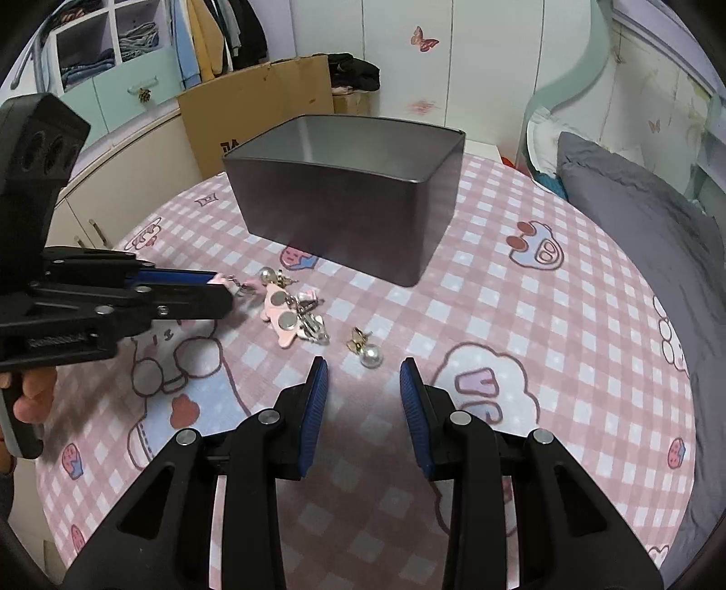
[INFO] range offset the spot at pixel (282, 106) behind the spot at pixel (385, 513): 524 millimetres
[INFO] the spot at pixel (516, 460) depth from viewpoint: 62 millimetres
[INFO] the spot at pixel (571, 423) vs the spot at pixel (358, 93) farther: the spot at pixel (358, 93)
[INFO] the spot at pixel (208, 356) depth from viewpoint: 138 millimetres
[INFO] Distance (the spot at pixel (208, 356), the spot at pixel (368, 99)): 1357 millimetres
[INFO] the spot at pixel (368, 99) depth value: 1091 millimetres
